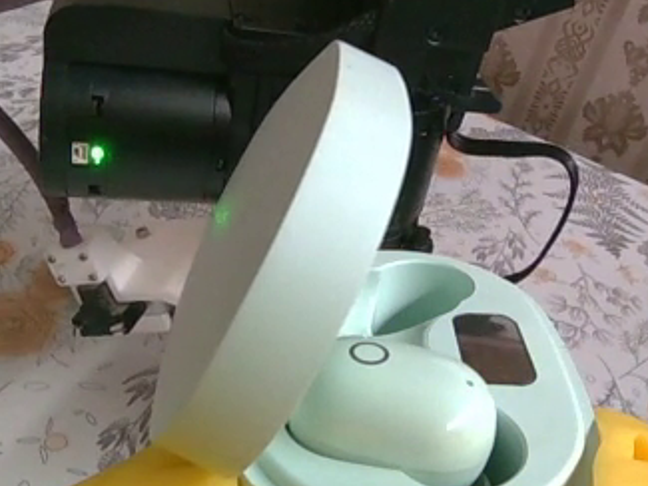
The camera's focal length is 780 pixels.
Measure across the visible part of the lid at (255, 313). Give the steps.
Real size ≈ 4.1 cm
Edges: (184, 456), (381, 63)
Apparent size = √((381 − 184)² + (456 − 63)²) = 440 px
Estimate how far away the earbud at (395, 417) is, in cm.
8.0
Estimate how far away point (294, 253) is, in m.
0.06
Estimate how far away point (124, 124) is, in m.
0.22
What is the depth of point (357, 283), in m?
0.06
